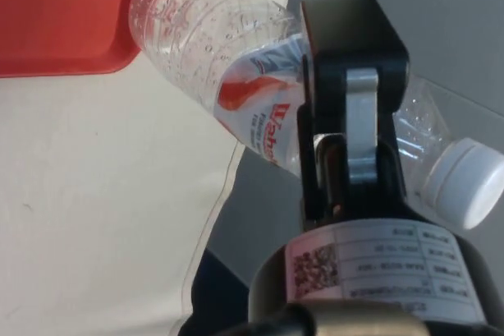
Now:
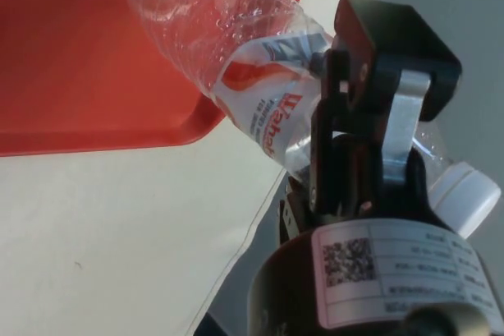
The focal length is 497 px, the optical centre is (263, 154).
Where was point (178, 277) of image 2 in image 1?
[155, 224]
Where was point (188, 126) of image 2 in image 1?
[109, 56]
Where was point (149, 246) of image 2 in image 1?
[108, 190]
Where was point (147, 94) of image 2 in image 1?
[47, 19]
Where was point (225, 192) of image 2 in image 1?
[184, 132]
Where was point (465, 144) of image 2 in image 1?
[471, 73]
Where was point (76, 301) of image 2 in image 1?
[38, 245]
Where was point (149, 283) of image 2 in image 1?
[121, 230]
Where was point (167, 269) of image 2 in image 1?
[138, 215]
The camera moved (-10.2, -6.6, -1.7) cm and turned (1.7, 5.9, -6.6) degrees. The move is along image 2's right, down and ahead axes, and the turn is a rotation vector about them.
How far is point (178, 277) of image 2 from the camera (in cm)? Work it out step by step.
In image 1: (155, 224)
Lens distortion: small
Without the rotation = (155, 224) rotated by (-1.7, -5.9, 6.6) degrees = (91, 225)
Shift in x = 91 - 178 = -87 px
Pixels from centre = 91 - 263 = -172 px
Depth = (focal length × move right - pixels from centre × move ahead) / shift = (497 × (-10.2) - (-172) × (-1.7)) / (-87) = (-5069.4 - 292.4) / (-87) = -5361.8 / (-87) = 61.6 cm
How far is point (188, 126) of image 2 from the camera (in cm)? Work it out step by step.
In image 1: (109, 56)
Lens distortion: small
Without the rotation = (109, 56) rotated by (-1.7, -5.9, 6.6) degrees = (64, 47)
Shift in x = 64 - 188 = -124 px
Pixels from centre = 64 - 263 = -199 px
Depth = (focal length × move right - pixels from centre × move ahead) / shift = (497 × (-10.2) - (-199) × (-1.7)) / (-124) = (-5069.4 - 338.3) / (-124) = -5407.7 / (-124) = 43.6 cm
